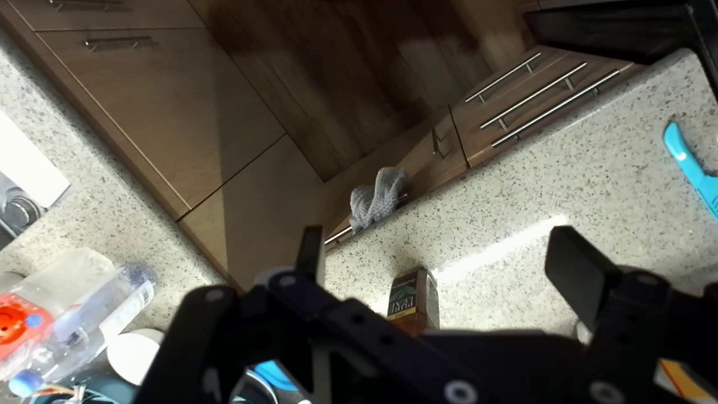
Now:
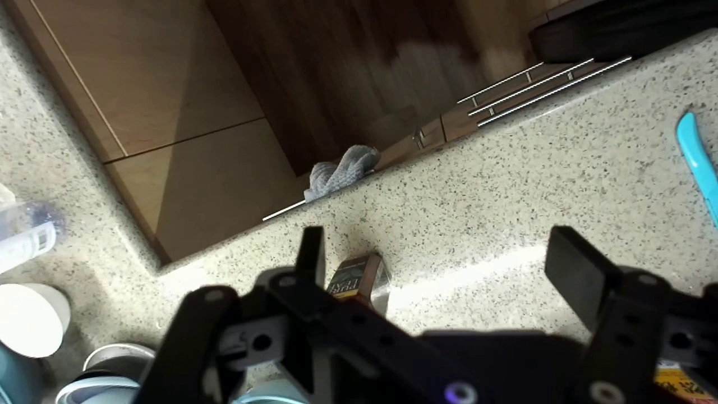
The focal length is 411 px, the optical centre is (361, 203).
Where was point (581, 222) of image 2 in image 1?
[593, 220]
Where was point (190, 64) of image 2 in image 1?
[217, 104]
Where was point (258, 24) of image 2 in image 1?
[265, 47]
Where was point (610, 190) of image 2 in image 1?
[614, 192]
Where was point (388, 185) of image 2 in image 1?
[424, 212]
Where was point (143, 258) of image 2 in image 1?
hidden
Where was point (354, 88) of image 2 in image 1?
[364, 92]
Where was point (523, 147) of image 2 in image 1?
[534, 168]
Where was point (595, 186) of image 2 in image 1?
[601, 190]
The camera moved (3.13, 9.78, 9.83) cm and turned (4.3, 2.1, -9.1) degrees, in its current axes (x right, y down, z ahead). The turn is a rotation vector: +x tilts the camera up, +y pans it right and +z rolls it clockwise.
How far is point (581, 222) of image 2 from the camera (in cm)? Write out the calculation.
Match in image 1: (593, 220)
Lens distortion: small
With the camera's turn undone = (593, 220) rotated by (-4.3, -2.1, 9.1) degrees = (568, 285)
Parallax in y = 285 − 222 = 63 px
Pixels from centre = 285 − 203 = 82 px
Depth = (focal length × move down − pixels from centre × move ahead) / parallax = (411 × 9.78 − 82 × 9.83) / 63 = (4019.58 − 806.06) / 63 = 3213.52 / 63 = 51.0 cm
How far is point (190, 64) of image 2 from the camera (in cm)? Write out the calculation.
Match in image 1: (217, 104)
Lens distortion: small
With the camera's turn undone = (217, 104) rotated by (-4.3, -2.1, 9.1) degrees = (218, 112)
Parallax in y = 112 − 64 = 48 px
Pixels from centre = 112 − 203 = -91 px
Depth = (focal length × move down − pixels from centre × move ahead) / parallax = (411 × 9.78 − (-91) × 9.83) / 48 = (4019.58 − (-894.53)) / 48 = 4914.11 / 48 = 102.4 cm
